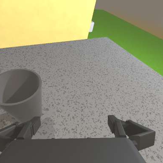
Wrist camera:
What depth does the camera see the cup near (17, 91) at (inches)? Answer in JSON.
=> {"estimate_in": 7.7}
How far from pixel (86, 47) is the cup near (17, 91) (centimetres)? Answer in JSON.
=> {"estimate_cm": 38.6}
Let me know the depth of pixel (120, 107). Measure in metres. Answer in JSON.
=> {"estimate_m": 0.288}
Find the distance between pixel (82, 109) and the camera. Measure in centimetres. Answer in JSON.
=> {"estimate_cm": 26.0}
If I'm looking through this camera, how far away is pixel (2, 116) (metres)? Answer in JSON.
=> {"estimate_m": 0.212}
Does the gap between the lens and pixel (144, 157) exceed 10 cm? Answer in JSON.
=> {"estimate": true}
